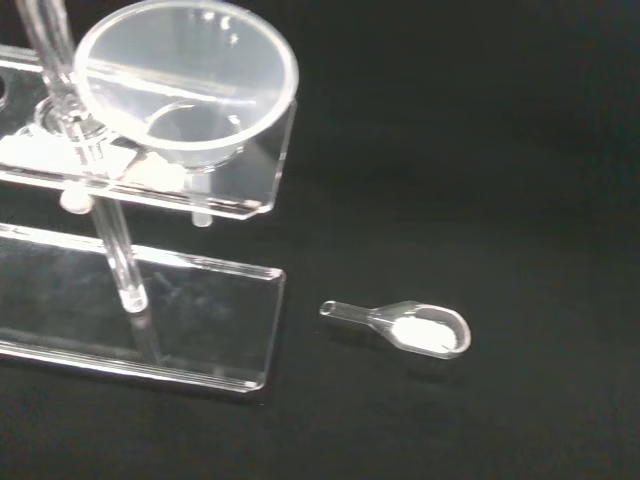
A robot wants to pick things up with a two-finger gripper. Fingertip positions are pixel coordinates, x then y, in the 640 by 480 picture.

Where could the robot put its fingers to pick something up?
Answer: [[410, 351], [429, 298]]

